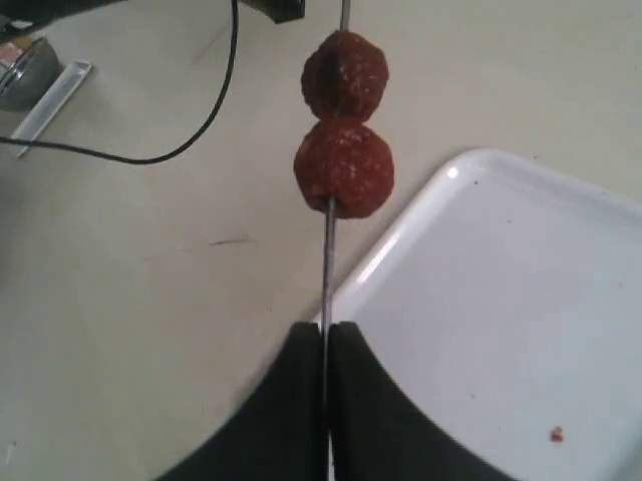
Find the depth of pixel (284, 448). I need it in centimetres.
6.8
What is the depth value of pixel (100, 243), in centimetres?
59.9
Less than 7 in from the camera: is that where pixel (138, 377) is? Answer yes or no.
no
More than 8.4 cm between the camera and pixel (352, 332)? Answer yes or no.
yes
